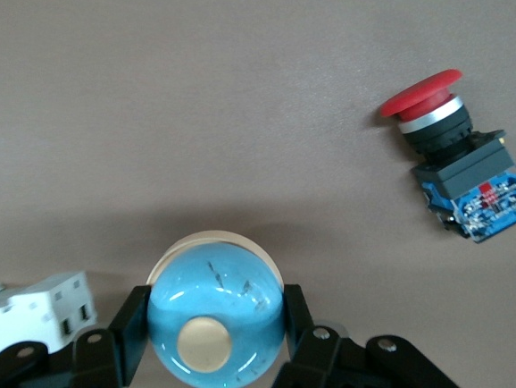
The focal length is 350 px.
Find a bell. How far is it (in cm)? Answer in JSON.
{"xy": [214, 321], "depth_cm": 12.4}
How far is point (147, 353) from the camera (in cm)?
20.4
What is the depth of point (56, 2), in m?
0.20
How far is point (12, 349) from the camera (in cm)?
10.3
